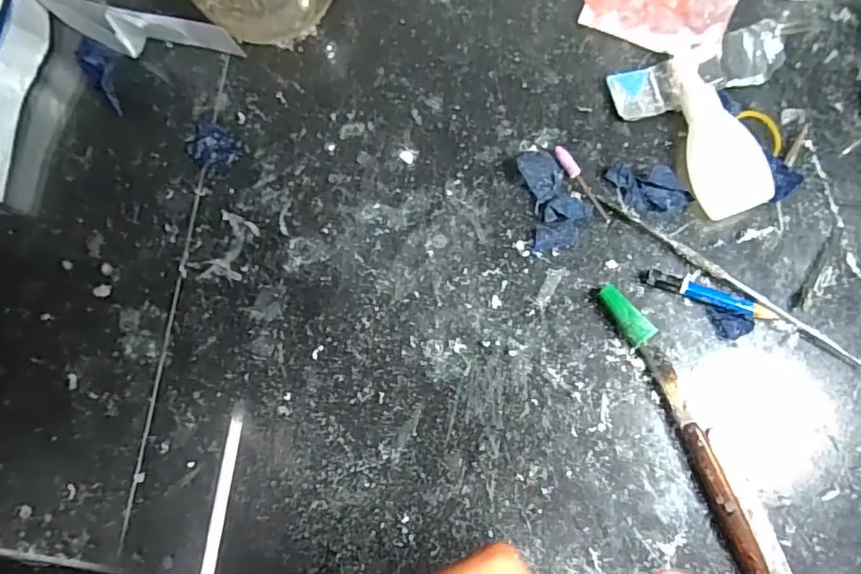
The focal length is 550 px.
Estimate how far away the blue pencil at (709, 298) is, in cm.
27.3
